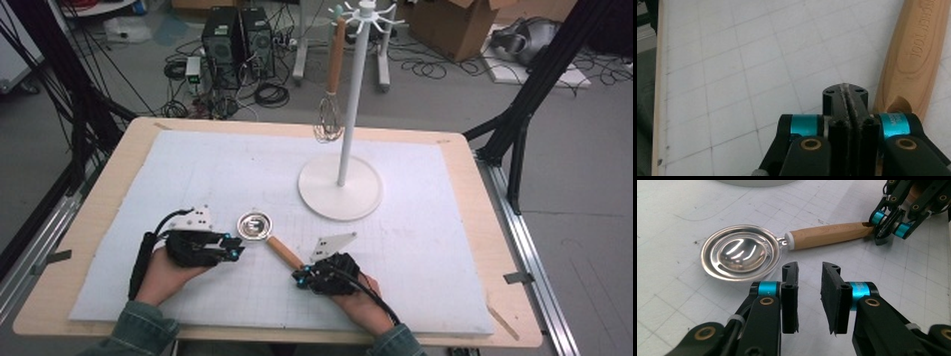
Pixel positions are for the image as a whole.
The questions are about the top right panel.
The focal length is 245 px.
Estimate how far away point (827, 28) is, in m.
0.145
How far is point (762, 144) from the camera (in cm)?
11.4
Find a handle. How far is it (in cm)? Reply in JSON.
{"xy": [919, 46], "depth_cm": 10.7}
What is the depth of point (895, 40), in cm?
11.2
